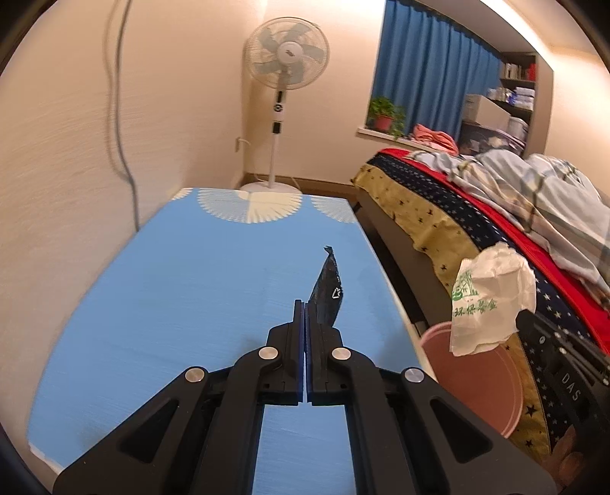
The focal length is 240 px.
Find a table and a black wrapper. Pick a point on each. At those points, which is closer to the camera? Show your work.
Table: at (153, 286), depth ≈ 28.3 cm
Black wrapper: at (327, 293), depth ≈ 13.8 cm
Compare the depths: 13.8 < 28.3
Closer: black wrapper
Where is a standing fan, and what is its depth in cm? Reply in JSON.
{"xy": [286, 61], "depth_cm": 87.8}
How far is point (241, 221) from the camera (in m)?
0.477
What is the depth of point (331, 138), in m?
1.451
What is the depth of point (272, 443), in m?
0.155
